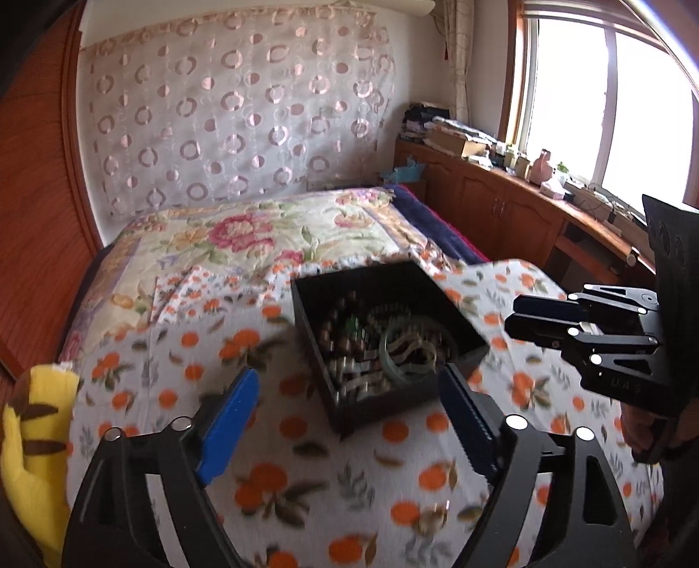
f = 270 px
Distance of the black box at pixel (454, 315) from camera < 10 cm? no
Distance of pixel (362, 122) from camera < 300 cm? yes
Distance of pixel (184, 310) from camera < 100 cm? yes
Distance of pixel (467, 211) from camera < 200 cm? yes
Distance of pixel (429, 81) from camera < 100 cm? no
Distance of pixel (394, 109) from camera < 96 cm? no
